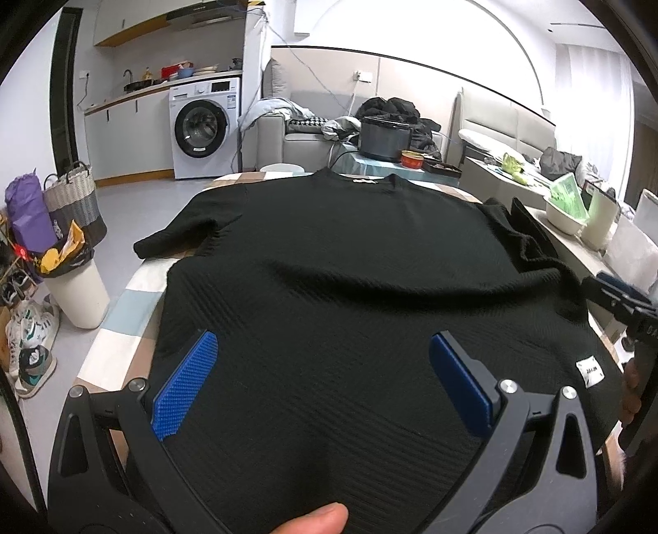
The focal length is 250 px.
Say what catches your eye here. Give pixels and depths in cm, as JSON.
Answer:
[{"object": "checked counter", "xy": [123, 304], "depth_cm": 28.2}, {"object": "black sweater", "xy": [329, 255], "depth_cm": 38.7}]

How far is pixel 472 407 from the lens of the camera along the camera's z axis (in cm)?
6.5

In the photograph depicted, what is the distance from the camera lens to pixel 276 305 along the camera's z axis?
306 millimetres

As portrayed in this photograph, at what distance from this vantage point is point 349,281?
1.065 ft

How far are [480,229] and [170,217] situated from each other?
191.0cm

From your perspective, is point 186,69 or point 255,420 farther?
point 186,69

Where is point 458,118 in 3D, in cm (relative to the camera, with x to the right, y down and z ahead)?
(185.1, -188.9, 266.1)

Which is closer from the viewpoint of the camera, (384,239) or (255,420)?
(255,420)

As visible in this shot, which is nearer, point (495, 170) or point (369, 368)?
point (369, 368)

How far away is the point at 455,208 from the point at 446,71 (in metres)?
3.195

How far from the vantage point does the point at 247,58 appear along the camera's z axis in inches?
67.28

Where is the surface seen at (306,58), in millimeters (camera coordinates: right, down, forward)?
(-172, -2279, 2229)

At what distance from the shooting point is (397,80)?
8.096 feet

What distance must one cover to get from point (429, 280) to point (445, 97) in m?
3.476

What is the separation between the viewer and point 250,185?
1.980ft

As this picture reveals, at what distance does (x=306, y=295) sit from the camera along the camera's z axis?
0.321 metres

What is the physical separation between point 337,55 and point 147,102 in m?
2.205

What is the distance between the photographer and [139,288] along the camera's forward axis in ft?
1.031
